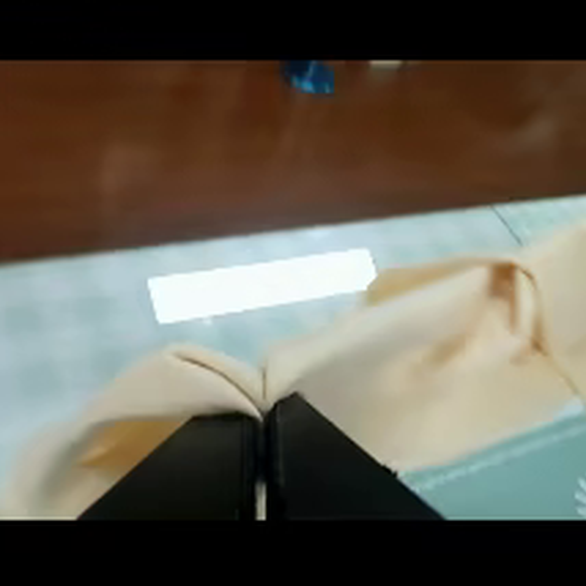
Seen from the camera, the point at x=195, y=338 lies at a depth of 78cm.
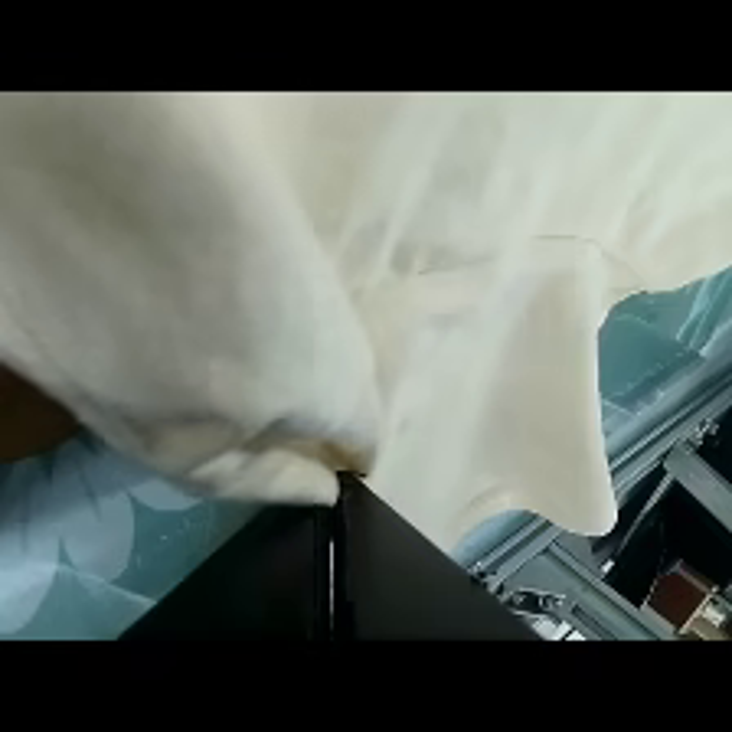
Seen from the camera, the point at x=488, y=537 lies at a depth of 36cm.
